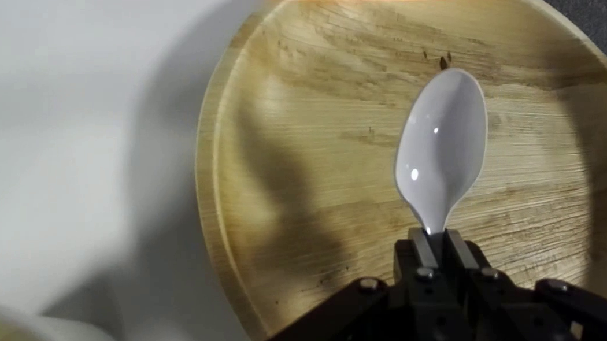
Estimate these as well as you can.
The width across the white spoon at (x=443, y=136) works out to 3.8 cm.
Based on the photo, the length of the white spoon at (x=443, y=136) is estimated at 6.3 cm.
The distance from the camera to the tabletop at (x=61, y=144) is 16.3 cm.
